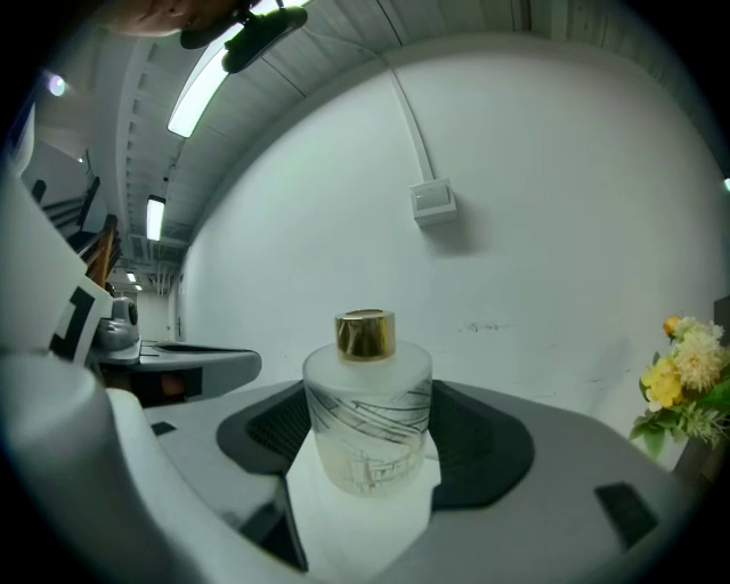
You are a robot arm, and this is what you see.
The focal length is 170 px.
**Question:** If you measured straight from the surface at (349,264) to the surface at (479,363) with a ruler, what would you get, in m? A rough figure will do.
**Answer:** Just about 0.38 meters.

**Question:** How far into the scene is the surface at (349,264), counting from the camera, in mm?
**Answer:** It's 443 millimeters away.

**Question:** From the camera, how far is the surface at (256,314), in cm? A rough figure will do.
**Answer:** The surface at (256,314) sits about 65 centimeters away.

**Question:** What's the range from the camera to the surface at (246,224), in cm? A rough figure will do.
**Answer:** Maybe 77 centimeters.

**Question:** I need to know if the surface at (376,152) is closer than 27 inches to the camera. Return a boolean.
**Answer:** True

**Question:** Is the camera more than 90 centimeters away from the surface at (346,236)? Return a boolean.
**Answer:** False

